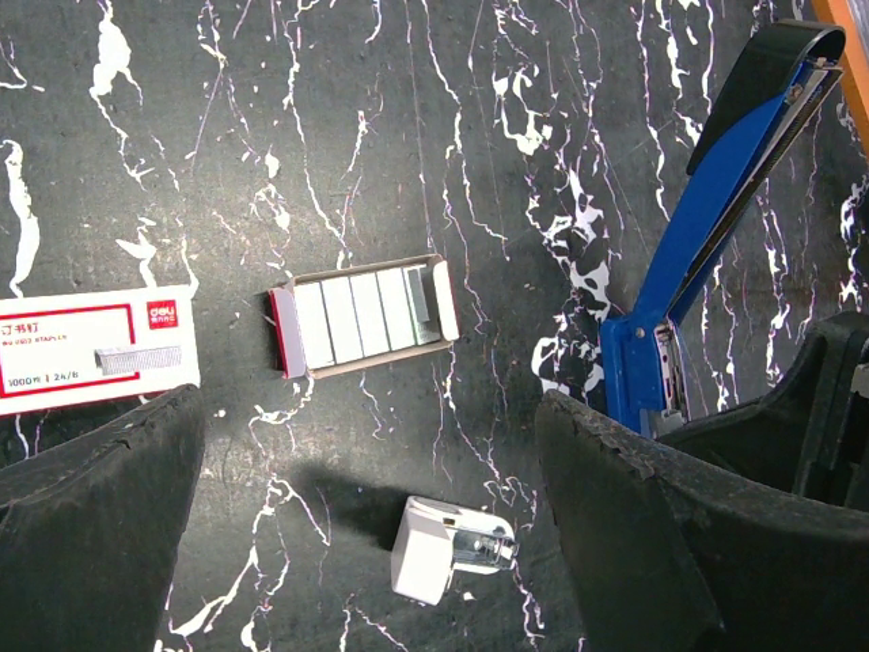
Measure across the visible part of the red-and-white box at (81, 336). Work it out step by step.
Real span ~ 3.6 cm
Opposite edges: (78, 294), (88, 401)
Span in pixels = sqrt((88 - 78)**2 + (401 - 294)**2) = 107 px
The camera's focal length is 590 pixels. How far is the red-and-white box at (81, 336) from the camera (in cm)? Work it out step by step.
Distance from the camera = focal length * real span / span in pixels = 590 * 3.6 / 107 = 19.9 cm
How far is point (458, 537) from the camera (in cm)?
26.4
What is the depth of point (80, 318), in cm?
19.6
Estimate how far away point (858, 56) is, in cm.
37.8
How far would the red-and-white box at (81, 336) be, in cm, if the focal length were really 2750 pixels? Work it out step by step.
Distance from the camera = focal length * real span / span in pixels = 2750 * 3.6 / 107 = 92.5 cm
